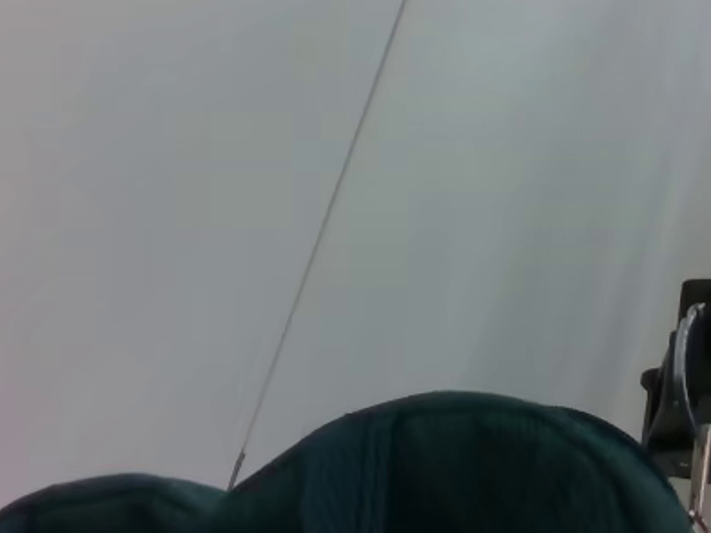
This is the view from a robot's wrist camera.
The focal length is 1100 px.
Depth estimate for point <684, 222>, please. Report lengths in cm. The camera is 139.8 centimetres from point <684, 222>.
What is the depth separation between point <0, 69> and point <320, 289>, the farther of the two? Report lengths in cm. Roughly 24.6 centimetres farther from the camera.
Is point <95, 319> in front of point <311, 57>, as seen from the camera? Yes
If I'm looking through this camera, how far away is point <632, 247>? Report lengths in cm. 123.8 centimetres from the camera.
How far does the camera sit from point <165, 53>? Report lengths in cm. Depth: 54.2 centimetres.
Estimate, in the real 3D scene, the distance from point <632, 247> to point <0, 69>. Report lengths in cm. 90.1 centimetres or so.
